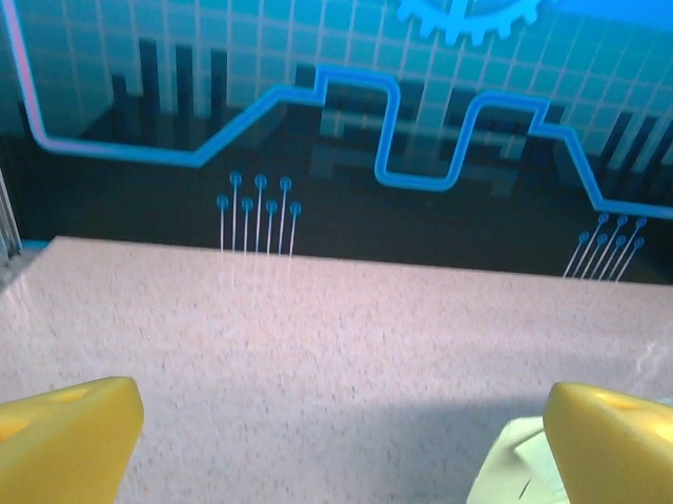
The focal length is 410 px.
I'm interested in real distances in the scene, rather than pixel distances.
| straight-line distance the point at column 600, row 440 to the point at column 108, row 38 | 614 mm. |
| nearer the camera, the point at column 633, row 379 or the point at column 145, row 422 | The point at column 145, row 422. |
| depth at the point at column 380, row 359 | 505 mm. |
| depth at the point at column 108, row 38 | 499 mm. |
